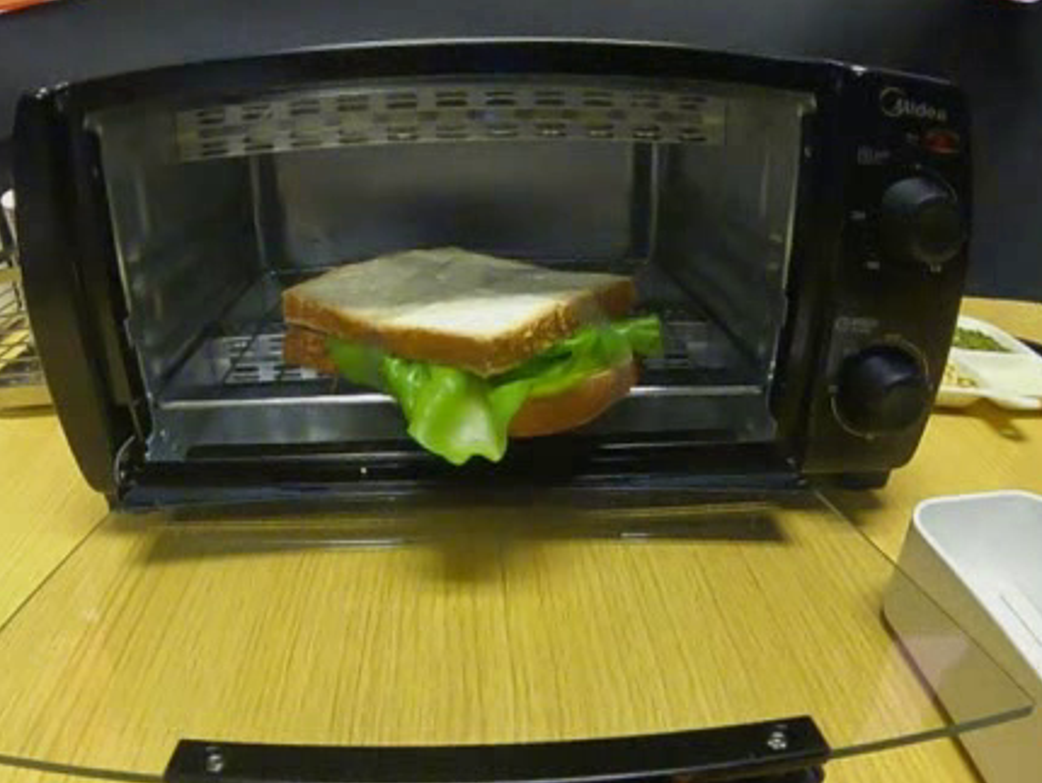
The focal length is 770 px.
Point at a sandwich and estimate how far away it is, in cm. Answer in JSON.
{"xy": [500, 343], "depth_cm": 23.7}
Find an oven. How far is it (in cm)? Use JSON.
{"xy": [747, 180], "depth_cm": 26.9}
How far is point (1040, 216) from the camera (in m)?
0.61
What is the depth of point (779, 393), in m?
0.27
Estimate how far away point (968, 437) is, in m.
0.35
